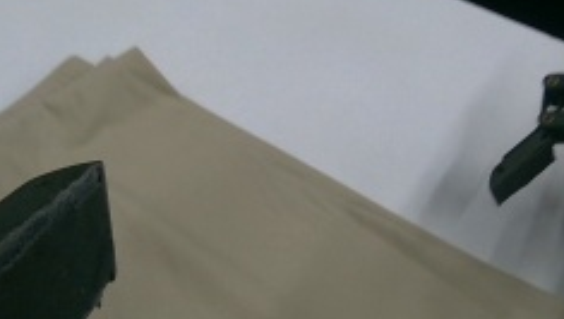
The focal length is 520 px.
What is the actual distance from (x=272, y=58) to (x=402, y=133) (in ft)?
0.366

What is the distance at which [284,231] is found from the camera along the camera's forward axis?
27.6 centimetres

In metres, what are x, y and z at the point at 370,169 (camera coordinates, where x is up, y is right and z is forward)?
(-0.006, 0.056, 0.322)

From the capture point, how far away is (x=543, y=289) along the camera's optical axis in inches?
10.88

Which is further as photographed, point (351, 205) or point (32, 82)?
point (32, 82)

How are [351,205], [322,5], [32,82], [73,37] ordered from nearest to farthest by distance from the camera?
[351,205] < [32,82] < [73,37] < [322,5]

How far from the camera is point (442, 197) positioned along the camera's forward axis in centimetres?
31.3

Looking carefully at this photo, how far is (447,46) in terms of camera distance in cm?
43.0

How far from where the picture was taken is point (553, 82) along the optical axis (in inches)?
10.96

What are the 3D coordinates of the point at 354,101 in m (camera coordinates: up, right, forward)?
(0.041, 0.051, 0.365)

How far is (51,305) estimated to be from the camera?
7.2cm

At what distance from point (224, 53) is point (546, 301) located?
26.3 cm

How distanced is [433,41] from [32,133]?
1.022ft

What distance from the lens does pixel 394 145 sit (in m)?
0.340

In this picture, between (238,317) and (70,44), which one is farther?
(70,44)

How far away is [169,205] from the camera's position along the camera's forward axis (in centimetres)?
27.7

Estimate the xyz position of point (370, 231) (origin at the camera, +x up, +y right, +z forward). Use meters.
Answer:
(-0.040, 0.049, 0.285)

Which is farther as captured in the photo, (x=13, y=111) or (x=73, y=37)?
(x=73, y=37)

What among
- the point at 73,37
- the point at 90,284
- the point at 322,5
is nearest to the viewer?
the point at 90,284

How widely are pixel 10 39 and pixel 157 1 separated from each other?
110 mm

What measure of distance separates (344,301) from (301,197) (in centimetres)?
6.6

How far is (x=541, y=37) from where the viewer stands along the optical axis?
0.466 metres
